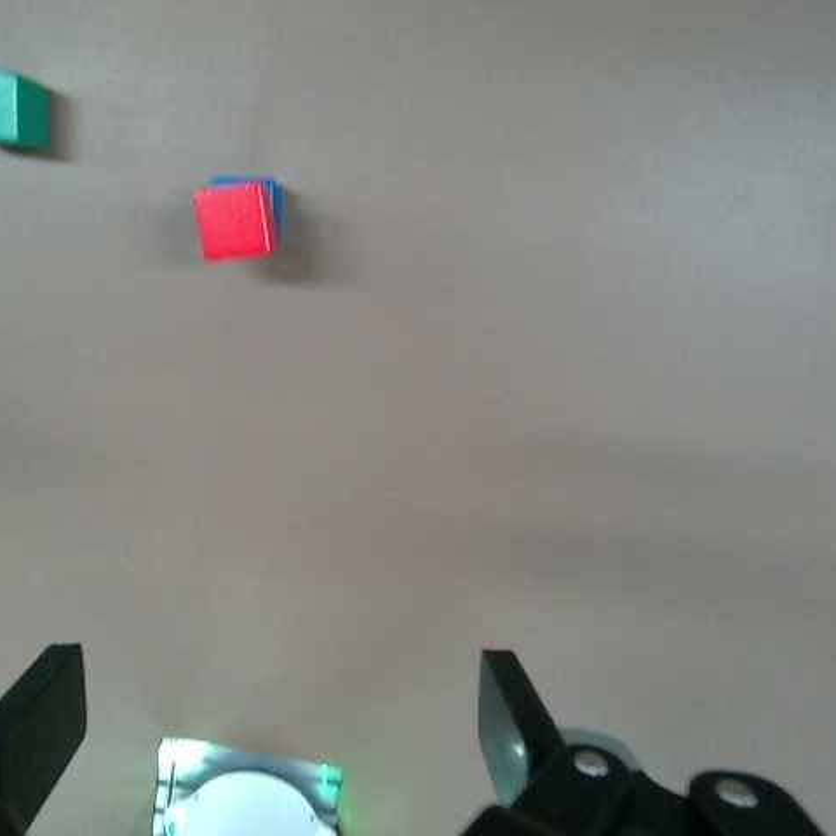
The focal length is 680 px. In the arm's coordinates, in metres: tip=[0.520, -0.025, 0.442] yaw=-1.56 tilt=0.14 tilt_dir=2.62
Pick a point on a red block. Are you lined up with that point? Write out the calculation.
Red block: pixel (234, 220)
Spot straight below the gripper: (351, 370)
Error right in the picture ≈ -0.080 m
Error up in the picture ≈ 0.125 m
Picture right, in the arm's axes = (cos(yaw), sin(yaw)) = (cos(-1.56), sin(-1.56)) = (0.011, -1.000)
Picture up, in the arm's axes = (-sin(yaw), cos(yaw)) = (1.000, 0.011)
Move = error right * picture right + error up * picture up = -0.080 * (0.011, -1.000) + 0.125 * (1.000, 0.011) = (0.124, 0.081) m
New position = tip + move = (0.520, -0.025) + (0.124, 0.081) = (0.644, 0.056) m
Length of the move = sqrt(0.124^2 + 0.081^2) = 0.148 m
Lined up (within 0.02 m)? 0.148 >= 0.02, so no
